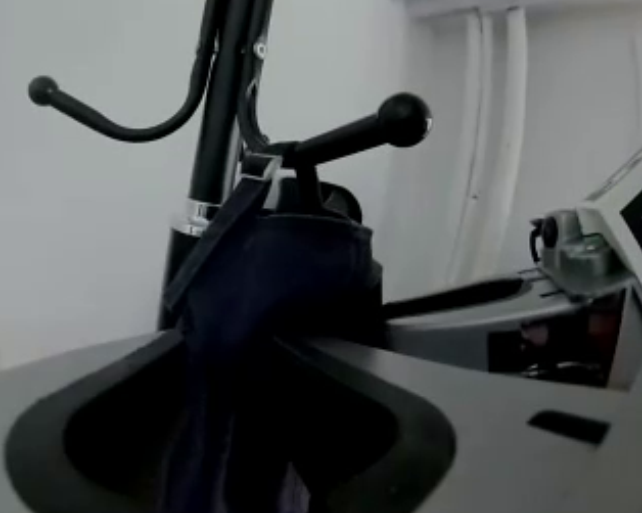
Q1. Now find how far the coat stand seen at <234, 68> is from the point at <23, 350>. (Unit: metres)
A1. 0.949 metres

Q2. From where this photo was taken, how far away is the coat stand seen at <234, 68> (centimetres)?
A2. 16.7 centimetres

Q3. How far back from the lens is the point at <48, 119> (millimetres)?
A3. 474 millimetres

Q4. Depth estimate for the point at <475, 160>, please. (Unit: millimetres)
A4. 1339 millimetres

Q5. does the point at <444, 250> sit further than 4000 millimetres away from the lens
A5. no

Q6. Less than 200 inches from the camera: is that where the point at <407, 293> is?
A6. yes

